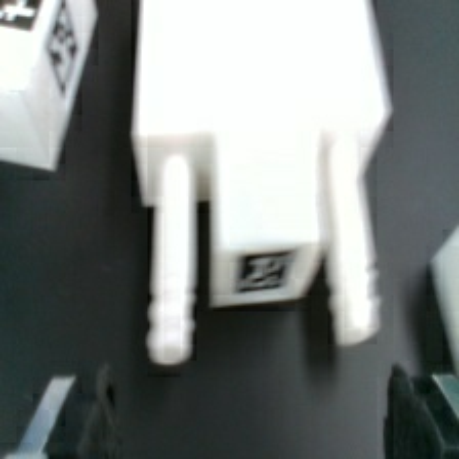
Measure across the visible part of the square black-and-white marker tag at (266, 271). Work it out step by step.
True size ~ 1.9 cm
Endpoints: (238, 274), (287, 269)
Apparent size = sqrt((287 - 238)**2 + (274 - 269)**2) = 49 px
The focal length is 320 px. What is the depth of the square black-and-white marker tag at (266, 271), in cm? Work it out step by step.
Depth = focal length * true size / apparent size = 320 * 1.9 / 49 = 12.4 cm
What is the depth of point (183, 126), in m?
0.13
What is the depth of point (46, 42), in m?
0.14
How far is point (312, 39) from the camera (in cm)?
14.1
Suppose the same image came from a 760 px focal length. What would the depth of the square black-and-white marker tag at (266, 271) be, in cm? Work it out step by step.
Depth = focal length * true size / apparent size = 760 * 1.9 / 49 = 29.5 cm
